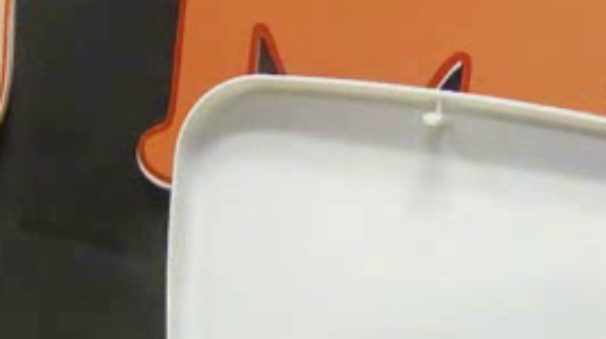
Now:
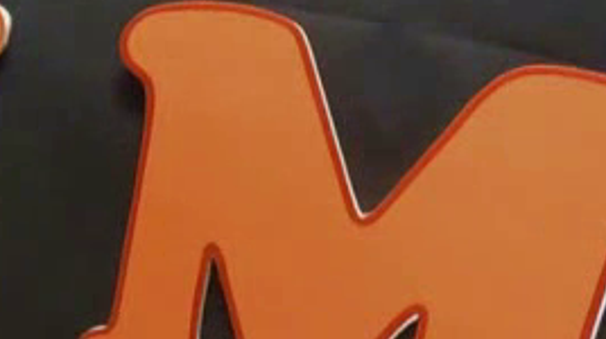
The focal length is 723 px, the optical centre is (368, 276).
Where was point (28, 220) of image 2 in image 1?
[83, 47]
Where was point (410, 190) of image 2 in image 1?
out of view
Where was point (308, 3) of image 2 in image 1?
out of view
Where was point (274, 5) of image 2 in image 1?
out of view
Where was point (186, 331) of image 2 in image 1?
hidden
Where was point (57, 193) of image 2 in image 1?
[109, 16]
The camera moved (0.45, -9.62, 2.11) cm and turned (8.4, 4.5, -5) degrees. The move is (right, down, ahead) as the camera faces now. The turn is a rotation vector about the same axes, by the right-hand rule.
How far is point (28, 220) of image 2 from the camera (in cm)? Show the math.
Match in image 1: (83, 47)
Lens distortion: too large to triangulate
Depth by eye ≈ 46.9 cm
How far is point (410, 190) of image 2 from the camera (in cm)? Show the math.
Match in image 1: out of view, so can't triangulate
Depth by eye ≈ 38.7 cm
